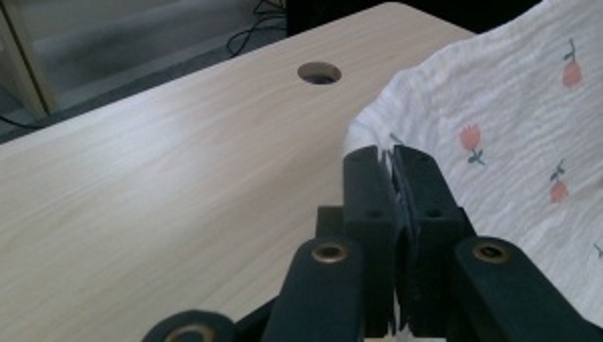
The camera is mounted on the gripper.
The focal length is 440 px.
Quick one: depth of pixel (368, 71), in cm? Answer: 49.6 centimeters.
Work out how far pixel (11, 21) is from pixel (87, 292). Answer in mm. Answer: 1297 millimeters.
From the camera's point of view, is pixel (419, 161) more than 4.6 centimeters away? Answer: Yes.
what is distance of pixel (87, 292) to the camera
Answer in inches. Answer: 11.4 inches.
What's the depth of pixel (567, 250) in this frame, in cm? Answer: 27.8 centimeters.
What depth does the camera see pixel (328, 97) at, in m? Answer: 0.455 meters.
